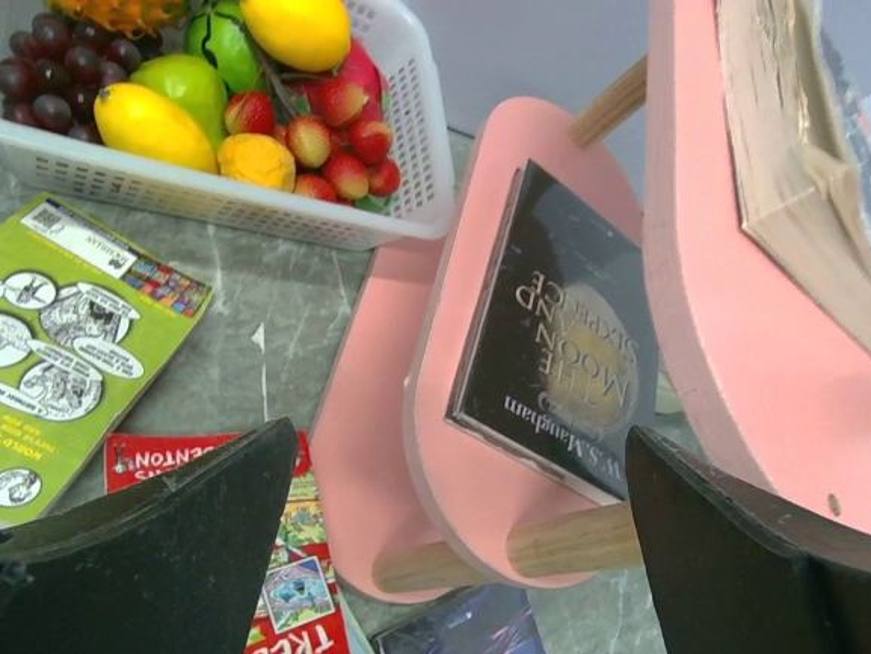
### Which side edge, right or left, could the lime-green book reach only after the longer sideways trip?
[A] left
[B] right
[B] right

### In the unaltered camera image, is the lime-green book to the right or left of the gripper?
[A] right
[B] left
[B] left

